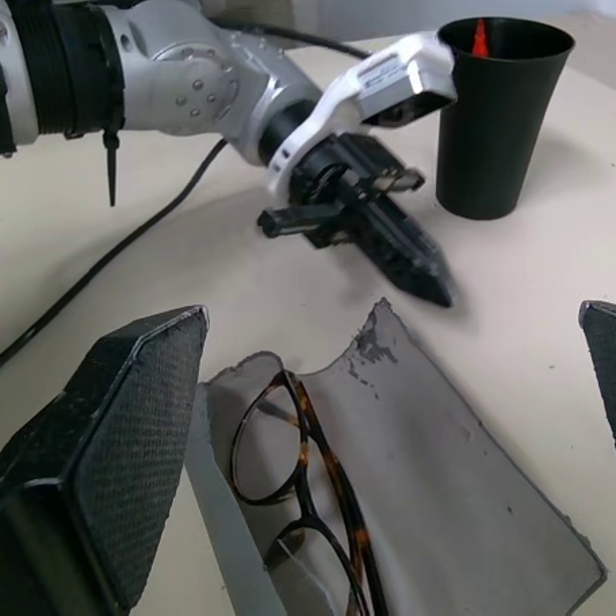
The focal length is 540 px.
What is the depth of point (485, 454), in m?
0.239
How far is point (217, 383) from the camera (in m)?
0.271
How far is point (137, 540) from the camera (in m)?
0.069
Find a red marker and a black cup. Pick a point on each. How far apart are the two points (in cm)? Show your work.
Red marker: at (479, 44), depth ≈ 32.7 cm
Black cup: at (489, 129), depth ≈ 32.8 cm
Offset across the image ≈ 5.3 cm
Depth offset = 32.8 - 32.7 = 0.1 cm
Total distance = √(offset across the image² + depth offset²) = √(5.3² + 0.1²) = 5.3 cm
